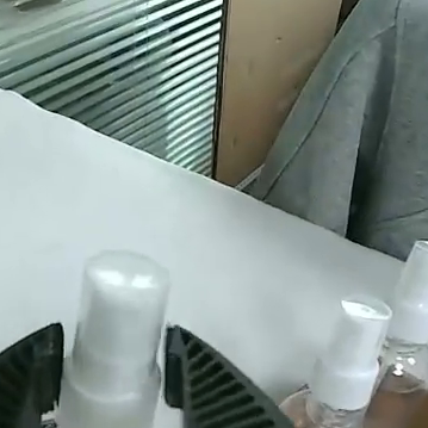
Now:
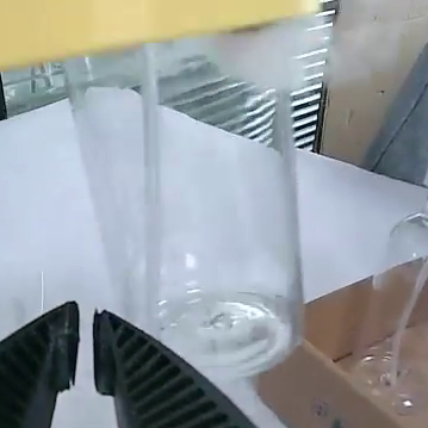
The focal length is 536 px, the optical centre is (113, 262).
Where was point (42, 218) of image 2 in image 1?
out of view
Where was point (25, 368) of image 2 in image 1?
on the gripper
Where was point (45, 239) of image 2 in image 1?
out of view
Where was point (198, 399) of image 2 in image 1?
on the gripper
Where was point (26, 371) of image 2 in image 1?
on the gripper
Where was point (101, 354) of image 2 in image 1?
on the gripper
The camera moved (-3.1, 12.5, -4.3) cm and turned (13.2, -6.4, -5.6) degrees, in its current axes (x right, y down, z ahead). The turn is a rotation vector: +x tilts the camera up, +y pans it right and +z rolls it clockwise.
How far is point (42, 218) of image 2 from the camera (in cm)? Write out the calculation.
Match in image 1: out of view, so can't triangulate
Depth by eye ≈ 52.0 cm
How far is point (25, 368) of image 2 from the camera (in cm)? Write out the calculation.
Match in image 1: it moves with the camera, so can't triangulate
Depth by eye ≈ 11.3 cm
